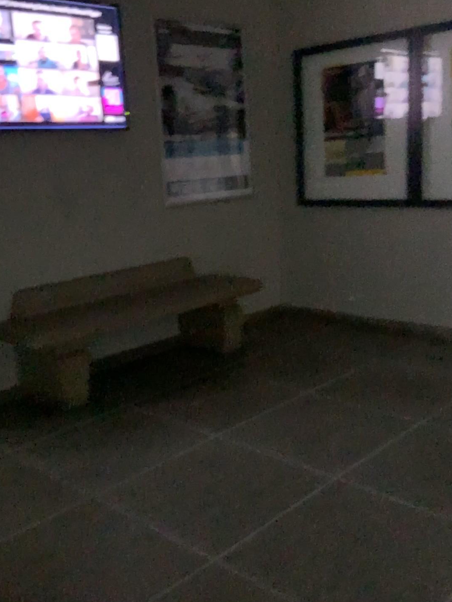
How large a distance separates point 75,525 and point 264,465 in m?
0.81

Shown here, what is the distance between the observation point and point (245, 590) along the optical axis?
2.08 m

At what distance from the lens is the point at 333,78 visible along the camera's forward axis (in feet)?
15.5

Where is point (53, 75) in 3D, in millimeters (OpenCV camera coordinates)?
(-971, -1269, 3779)

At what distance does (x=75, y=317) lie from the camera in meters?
3.75

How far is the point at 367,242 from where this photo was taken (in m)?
4.79

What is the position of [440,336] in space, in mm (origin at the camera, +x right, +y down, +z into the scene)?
(1425, 235, 4492)

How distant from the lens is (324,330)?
15.7 ft

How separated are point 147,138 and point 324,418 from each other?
2.19 meters

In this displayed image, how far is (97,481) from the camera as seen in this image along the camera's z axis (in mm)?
2826

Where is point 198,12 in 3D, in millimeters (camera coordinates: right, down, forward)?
(-189, -1959, 4542)

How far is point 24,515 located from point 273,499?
0.94m

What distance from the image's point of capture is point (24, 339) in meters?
3.50

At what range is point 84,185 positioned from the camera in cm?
409

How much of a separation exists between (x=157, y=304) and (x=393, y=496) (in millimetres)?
1917

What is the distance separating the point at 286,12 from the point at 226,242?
5.54 ft

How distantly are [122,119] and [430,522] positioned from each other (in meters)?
2.97

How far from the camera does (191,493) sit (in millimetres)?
2670
